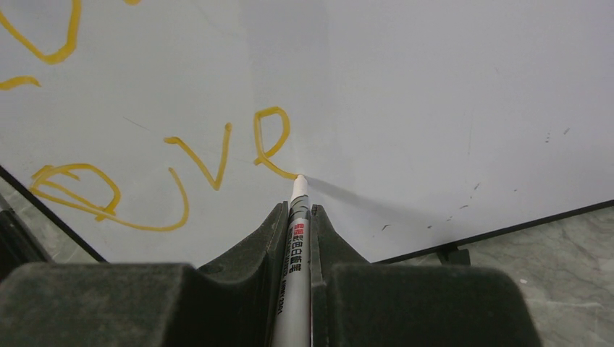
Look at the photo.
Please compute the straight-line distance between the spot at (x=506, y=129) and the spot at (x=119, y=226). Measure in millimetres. ~245 millimeters
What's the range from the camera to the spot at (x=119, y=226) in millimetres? ~204 millimeters
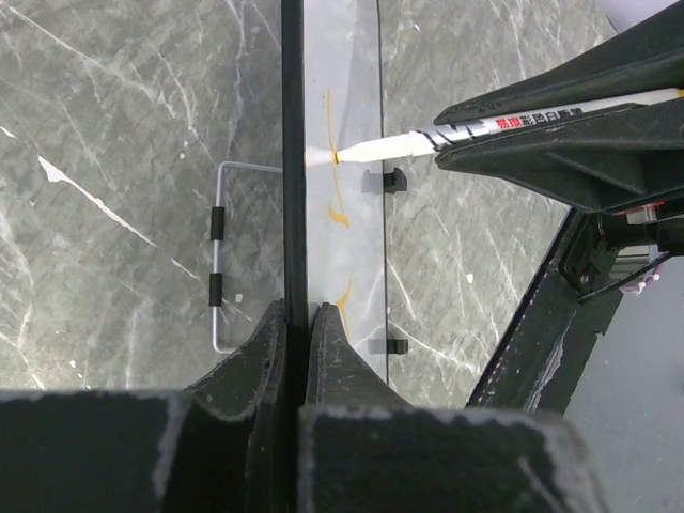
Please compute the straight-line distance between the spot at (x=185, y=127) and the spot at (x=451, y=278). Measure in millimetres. ~290 millimeters
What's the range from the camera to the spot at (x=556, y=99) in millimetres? ~165 millimeters
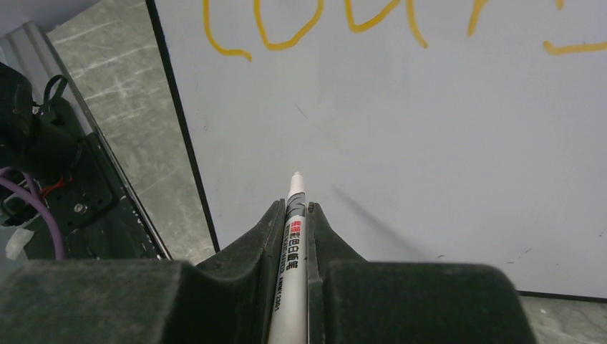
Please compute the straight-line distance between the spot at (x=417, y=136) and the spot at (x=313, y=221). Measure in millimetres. ~119 millimeters
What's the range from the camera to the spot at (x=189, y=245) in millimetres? ~337 millimeters
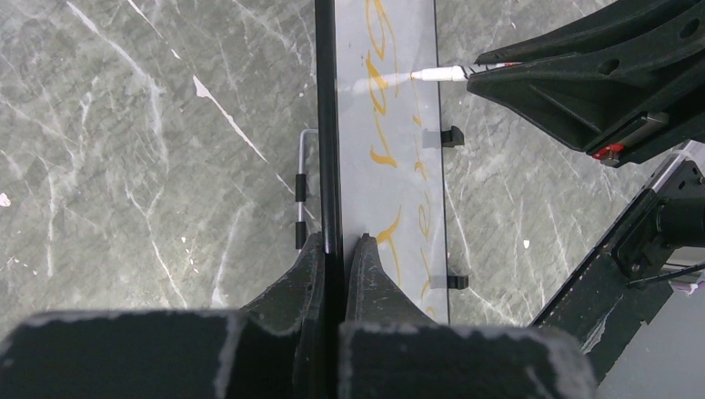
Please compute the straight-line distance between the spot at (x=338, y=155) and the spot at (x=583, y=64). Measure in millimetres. ~141 millimeters
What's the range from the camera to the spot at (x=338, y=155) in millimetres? ~137 millimeters
